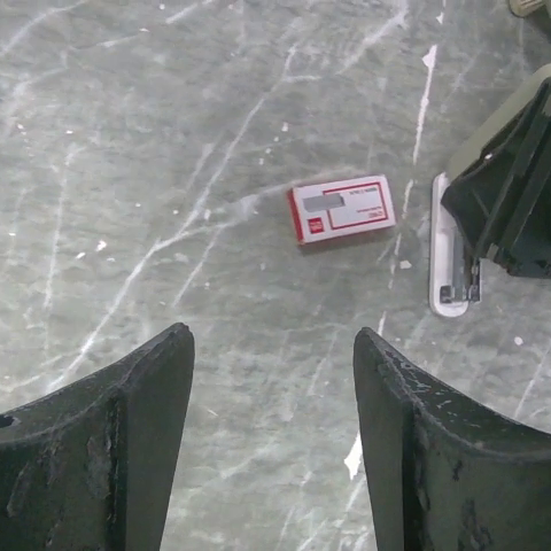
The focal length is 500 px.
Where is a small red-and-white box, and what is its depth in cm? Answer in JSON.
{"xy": [339, 209], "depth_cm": 33.0}
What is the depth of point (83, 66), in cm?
30.5
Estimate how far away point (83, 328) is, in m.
0.291
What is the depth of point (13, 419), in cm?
8.0
